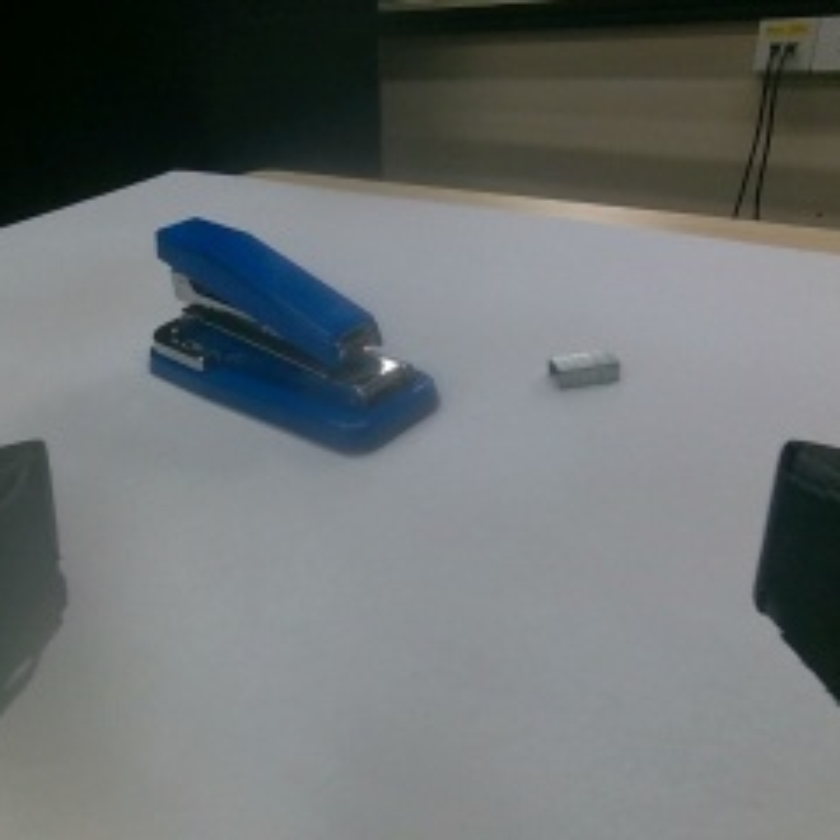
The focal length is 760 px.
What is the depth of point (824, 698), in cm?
16.3
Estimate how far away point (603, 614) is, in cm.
19.1
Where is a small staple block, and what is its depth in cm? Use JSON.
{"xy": [575, 369], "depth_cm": 28.5}
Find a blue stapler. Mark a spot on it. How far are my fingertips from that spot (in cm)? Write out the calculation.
Where the fingertips would meet: pixel (395, 463), depth ≈ 11.2 cm
Blue stapler: pixel (271, 344), depth ≈ 29.8 cm
Ahead = object depth − fingertip depth = 29.8 − 11.2 = 18.6 cm
Right of the fingertips ≈ -3.4 cm
Down from the fingertips ≈ -3.5 cm
Straight-line distance = √(ahead² + right² + down²) = √(18.6² + (-3.4)² + (-3.5)²) = 19.2 cm
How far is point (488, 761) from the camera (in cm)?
15.9
